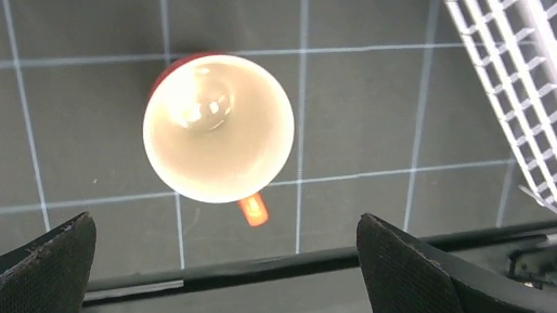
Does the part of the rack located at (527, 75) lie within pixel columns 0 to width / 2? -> no
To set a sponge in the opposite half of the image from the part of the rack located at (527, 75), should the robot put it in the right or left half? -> left
